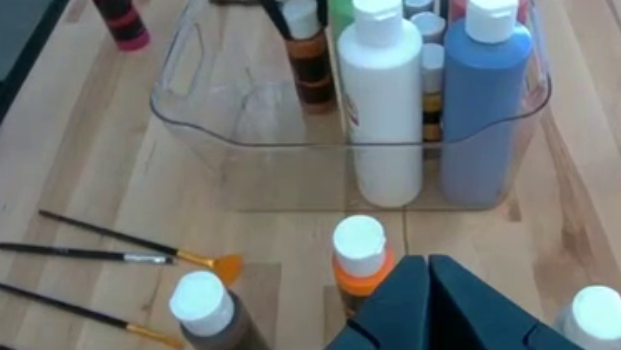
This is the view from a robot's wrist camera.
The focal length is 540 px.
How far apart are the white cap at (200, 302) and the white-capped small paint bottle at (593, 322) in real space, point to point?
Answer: Around 18.6cm.
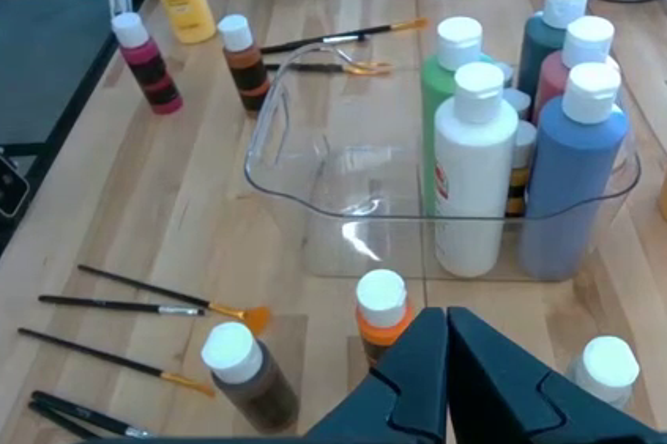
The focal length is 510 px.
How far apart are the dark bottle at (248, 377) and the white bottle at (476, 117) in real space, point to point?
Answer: Around 18.6cm.
